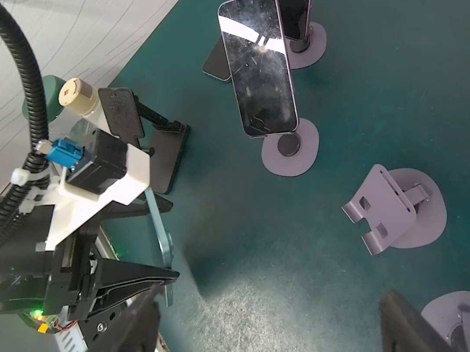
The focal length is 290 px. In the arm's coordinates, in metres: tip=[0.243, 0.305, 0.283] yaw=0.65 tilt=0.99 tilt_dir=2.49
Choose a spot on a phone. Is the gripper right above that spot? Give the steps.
Phone: pixel (249, 15)
Going straight down, the gripper lands at: (358, 300)
Gap right in the image ≈ -0.063 m
Gap up in the image ≈ 0.260 m
Image right, in the arm's axes = (cos(yaw), sin(yaw)) = (cos(0.65), sin(0.65)) = (0.796, 0.605)
Image up, in the arm's axes = (-sin(yaw), cos(yaw)) = (-0.605, 0.796)
Move = gap right * image right + gap up * image up = -0.063 * (0.796, 0.605) + 0.260 * (-0.605, 0.796) = (-0.207, 0.169) m
Goal = tip + move = (0.243, 0.305) + (-0.207, 0.169) = (0.036, 0.474) m
Distance to move = sqrt((-0.207)^2 + 0.169^2) = 0.267 m
Lined up (within 0.02 m)? 0.267 >= 0.02, so no
